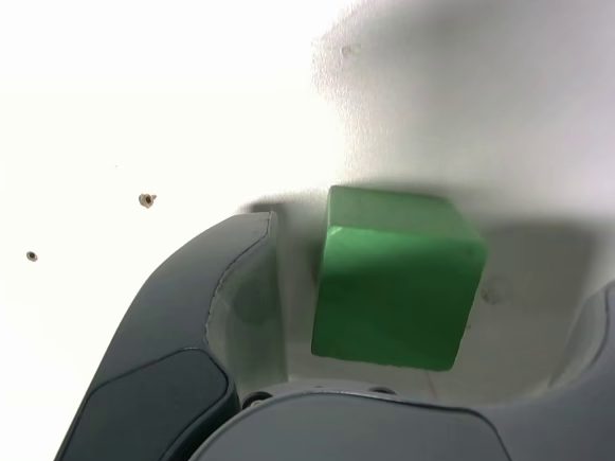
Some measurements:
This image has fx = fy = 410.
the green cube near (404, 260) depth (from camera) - 10.4 centimetres.
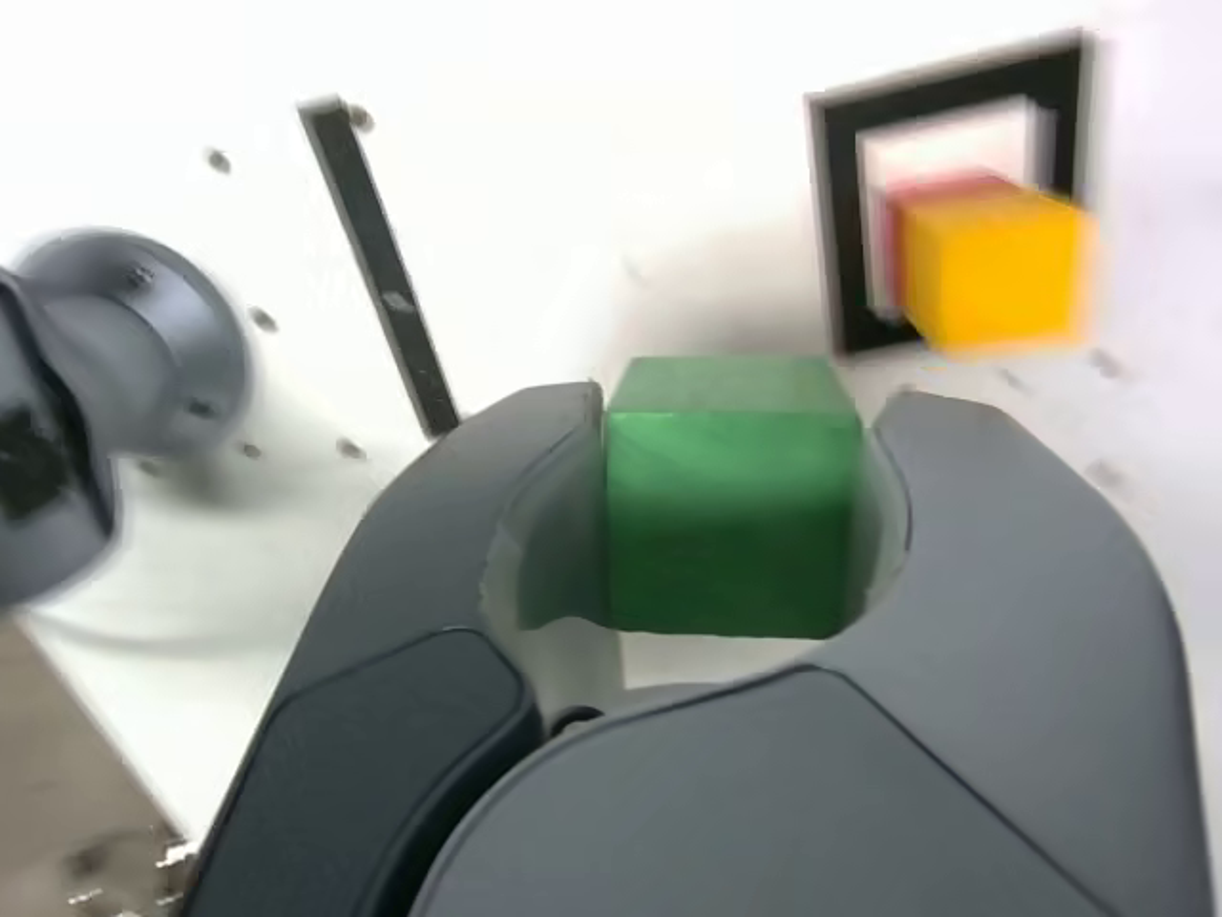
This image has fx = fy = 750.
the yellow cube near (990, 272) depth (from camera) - 22.8 centimetres.
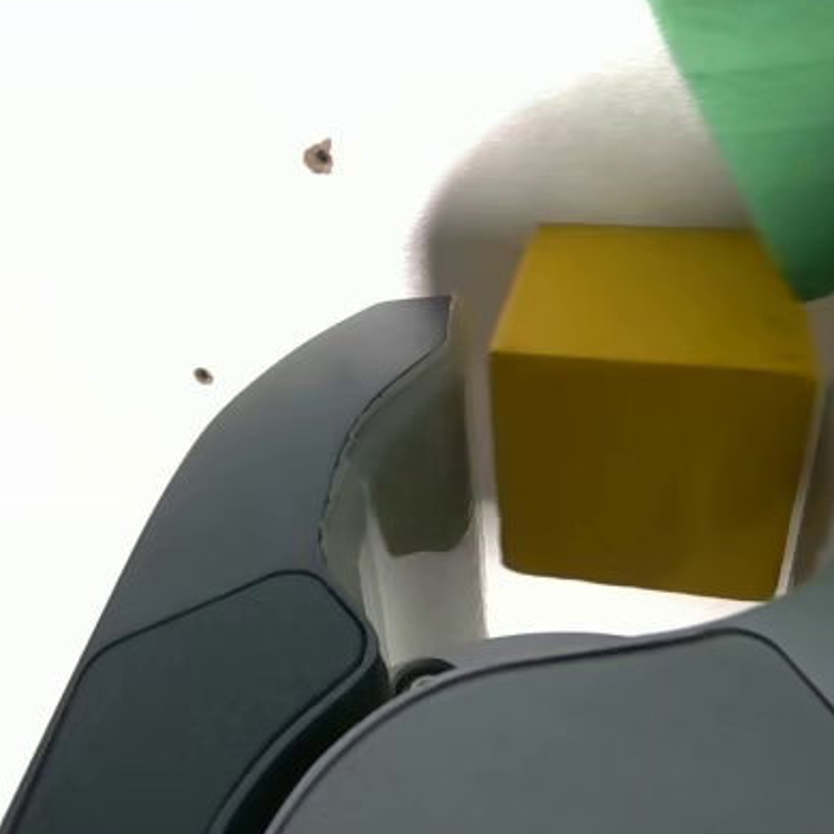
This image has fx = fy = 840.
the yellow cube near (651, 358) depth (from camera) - 9.9 centimetres.
